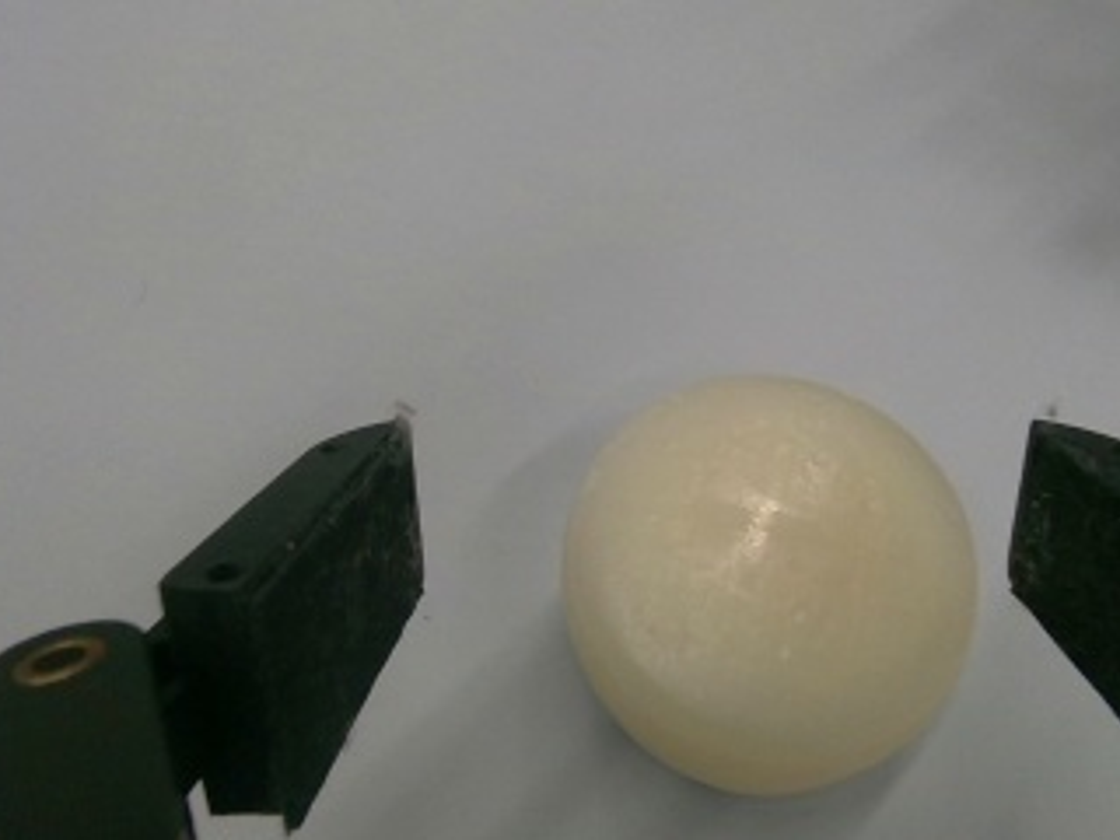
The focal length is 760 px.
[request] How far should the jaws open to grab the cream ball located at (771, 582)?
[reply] 2.5 inches
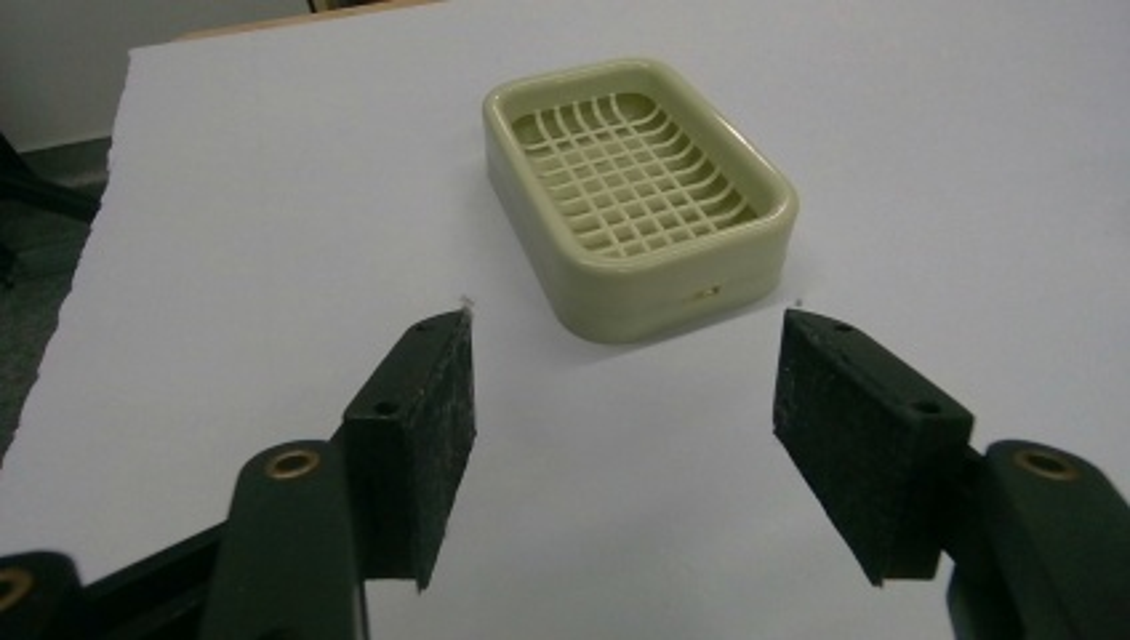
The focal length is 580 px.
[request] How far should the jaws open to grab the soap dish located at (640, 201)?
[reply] 3.5 inches
